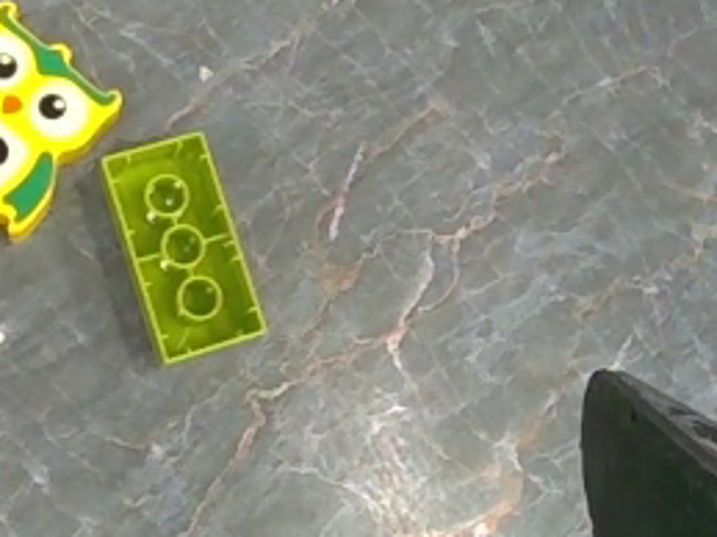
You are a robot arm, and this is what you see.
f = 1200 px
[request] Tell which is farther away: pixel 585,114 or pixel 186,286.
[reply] Pixel 585,114.
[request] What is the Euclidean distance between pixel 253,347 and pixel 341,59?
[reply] 10 centimetres.
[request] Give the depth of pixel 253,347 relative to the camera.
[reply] 37 centimetres.
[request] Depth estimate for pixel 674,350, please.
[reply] 41 centimetres.
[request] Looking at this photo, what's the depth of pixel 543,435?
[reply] 39 centimetres.
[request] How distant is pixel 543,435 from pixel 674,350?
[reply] 6 centimetres.
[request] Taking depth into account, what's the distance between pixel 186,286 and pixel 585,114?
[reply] 15 centimetres.
